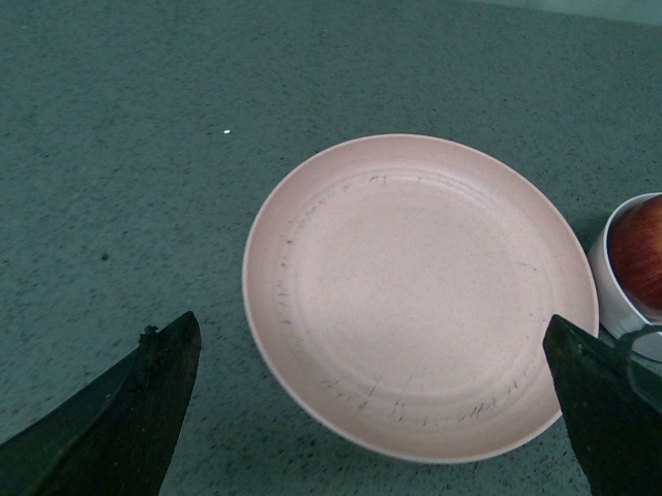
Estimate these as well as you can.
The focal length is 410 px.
- sideways move needed to align with the bowl seen at x=622, y=319 in m? Roughly is fine.
= 0.17 to the right
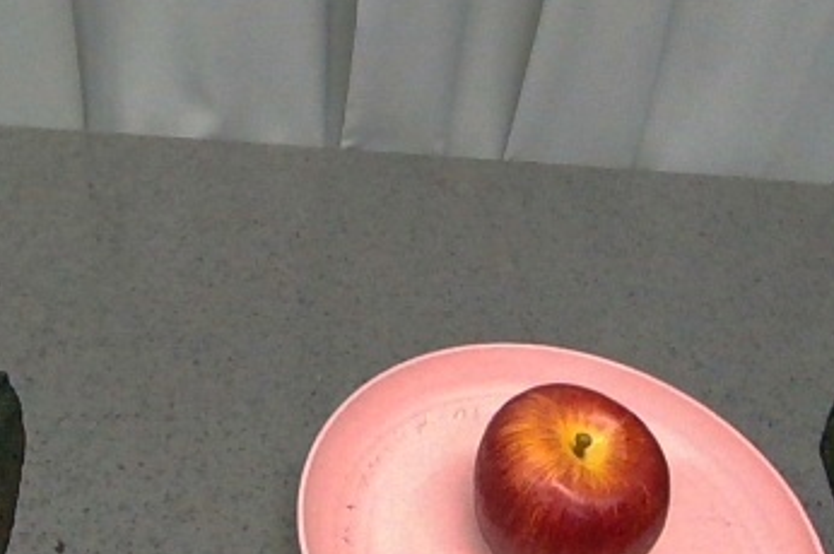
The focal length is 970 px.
- sideways move needed to align with the apple in m? Roughly is fine.
= 0.09 to the right
